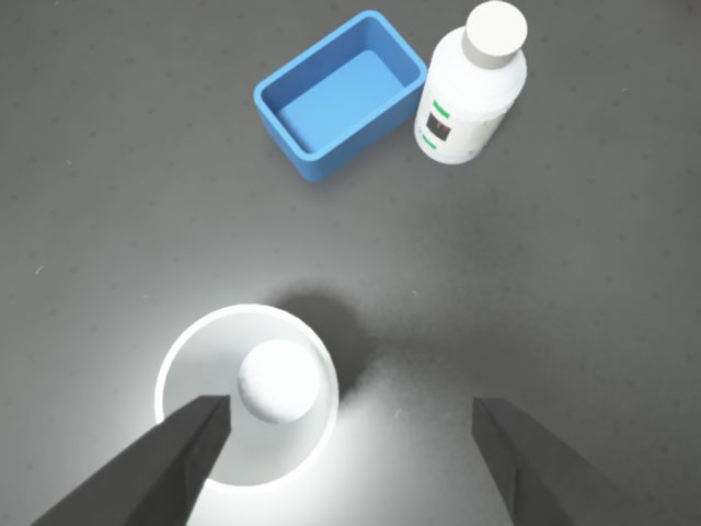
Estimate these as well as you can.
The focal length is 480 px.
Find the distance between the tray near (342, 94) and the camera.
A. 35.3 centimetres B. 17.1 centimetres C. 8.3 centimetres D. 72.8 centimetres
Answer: A.
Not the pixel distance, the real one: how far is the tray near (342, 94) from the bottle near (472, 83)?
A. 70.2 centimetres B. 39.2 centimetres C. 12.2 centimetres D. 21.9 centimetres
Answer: C.
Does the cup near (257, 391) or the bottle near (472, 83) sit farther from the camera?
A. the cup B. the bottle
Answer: A.
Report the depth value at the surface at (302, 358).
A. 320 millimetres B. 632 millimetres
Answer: A.
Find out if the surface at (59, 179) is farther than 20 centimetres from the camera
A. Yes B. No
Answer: A.
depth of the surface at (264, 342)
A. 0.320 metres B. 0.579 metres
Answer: A.
